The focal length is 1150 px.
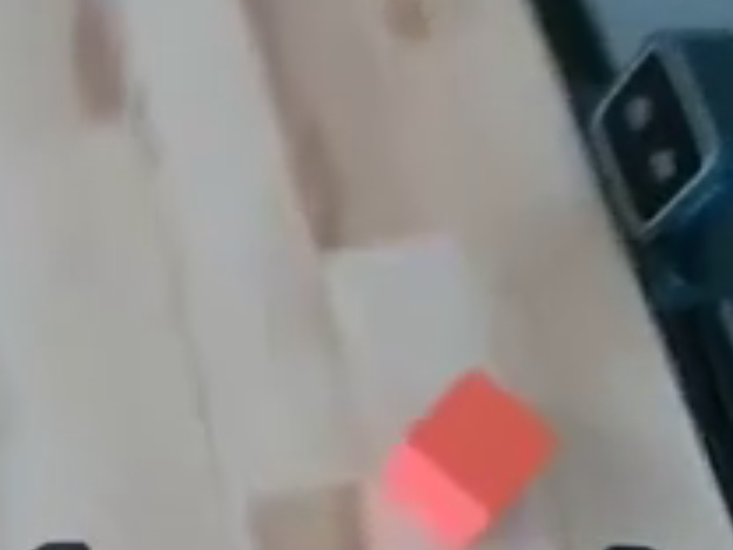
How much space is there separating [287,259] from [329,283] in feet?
0.047

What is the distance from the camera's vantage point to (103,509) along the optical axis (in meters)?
0.291

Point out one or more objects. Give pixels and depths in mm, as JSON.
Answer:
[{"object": "red block", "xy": [466, 453], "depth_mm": 284}]

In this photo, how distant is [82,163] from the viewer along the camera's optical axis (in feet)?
1.107

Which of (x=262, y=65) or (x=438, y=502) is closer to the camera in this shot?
(x=438, y=502)

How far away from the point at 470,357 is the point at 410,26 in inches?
4.61

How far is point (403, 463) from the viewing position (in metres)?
0.292

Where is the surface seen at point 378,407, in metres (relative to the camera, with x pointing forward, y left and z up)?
(0.320, -0.003, -0.037)

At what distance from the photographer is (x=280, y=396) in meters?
0.315

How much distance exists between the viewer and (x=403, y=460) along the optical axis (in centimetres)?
29.0

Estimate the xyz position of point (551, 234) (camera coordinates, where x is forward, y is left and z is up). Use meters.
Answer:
(0.357, -0.055, 0.011)

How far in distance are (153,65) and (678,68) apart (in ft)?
0.505

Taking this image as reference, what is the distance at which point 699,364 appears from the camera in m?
0.342

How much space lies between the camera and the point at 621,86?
0.345 m

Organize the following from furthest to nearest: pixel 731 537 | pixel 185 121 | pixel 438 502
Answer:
pixel 185 121, pixel 731 537, pixel 438 502

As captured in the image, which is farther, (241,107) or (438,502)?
(241,107)

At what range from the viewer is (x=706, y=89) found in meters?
0.318

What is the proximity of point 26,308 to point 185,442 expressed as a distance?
2.32 inches
